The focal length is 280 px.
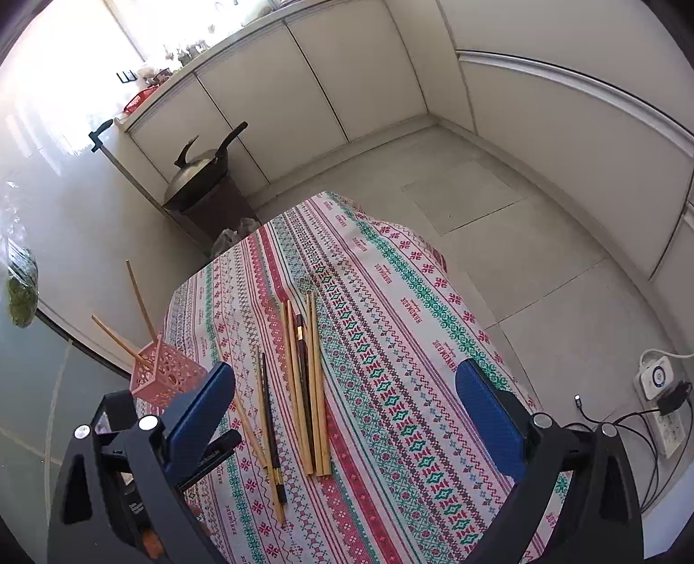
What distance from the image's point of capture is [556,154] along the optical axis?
46.5cm

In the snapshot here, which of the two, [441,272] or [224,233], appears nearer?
[441,272]

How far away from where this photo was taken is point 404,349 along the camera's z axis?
0.280m

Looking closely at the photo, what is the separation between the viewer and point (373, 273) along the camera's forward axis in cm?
36.4

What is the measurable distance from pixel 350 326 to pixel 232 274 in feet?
0.952

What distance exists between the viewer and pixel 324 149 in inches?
44.40

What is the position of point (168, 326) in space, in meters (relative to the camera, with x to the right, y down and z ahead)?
(-0.399, 0.097, 0.515)

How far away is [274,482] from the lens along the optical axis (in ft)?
0.756

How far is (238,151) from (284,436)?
1.131 metres

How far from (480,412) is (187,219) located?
1.179m

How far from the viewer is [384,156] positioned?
3.610ft

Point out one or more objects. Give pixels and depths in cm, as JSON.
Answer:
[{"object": "tablecloth", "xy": [395, 350], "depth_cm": 28.4}]

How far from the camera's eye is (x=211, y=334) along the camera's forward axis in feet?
1.389

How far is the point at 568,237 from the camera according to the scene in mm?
528

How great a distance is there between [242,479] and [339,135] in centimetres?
121.9

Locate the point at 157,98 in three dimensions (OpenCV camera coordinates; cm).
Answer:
(-77.5, -76.3, 73.3)

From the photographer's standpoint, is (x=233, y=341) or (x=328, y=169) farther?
(x=328, y=169)

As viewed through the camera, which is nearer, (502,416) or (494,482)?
(502,416)
